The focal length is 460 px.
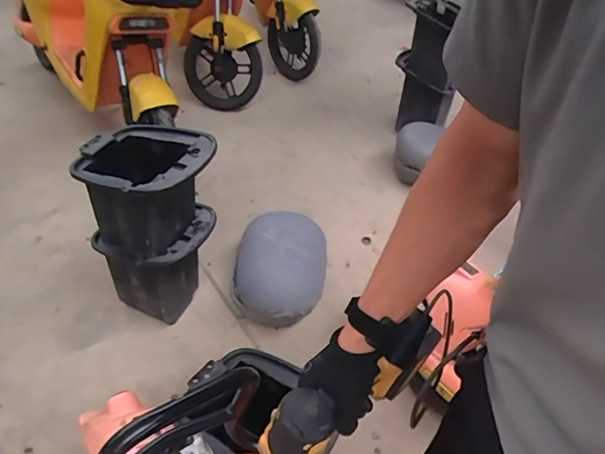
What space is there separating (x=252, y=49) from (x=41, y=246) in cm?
116.7

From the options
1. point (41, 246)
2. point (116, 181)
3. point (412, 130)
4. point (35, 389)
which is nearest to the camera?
point (116, 181)

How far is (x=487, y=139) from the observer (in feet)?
1.275

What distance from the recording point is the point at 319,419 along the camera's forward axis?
1.472 ft

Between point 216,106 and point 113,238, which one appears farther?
point 216,106

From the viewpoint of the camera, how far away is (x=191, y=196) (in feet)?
3.747

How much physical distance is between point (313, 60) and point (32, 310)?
151.4cm

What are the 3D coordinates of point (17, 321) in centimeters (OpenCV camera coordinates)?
(-87.4, 28.9, 139.8)

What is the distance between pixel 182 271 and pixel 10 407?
0.549 m

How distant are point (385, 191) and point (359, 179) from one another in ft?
0.413

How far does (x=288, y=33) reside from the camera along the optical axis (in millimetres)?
2214

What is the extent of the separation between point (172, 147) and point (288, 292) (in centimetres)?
52.8

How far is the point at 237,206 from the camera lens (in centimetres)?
179.9

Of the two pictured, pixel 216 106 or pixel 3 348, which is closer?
pixel 3 348

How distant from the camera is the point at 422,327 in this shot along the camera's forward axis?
521 mm

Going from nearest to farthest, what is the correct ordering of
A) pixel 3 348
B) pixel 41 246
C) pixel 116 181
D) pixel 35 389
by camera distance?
pixel 116 181
pixel 35 389
pixel 3 348
pixel 41 246

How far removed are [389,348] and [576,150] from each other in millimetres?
335

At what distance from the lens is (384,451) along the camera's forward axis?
118.6cm

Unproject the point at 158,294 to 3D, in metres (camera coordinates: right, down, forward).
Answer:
(-0.414, 0.195, 1.310)

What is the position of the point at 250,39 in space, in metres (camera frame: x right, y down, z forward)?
(-0.236, -0.854, 2.081)

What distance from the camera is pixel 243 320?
1.464 meters

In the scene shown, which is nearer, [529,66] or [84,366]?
[529,66]

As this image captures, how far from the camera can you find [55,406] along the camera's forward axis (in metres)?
1.193
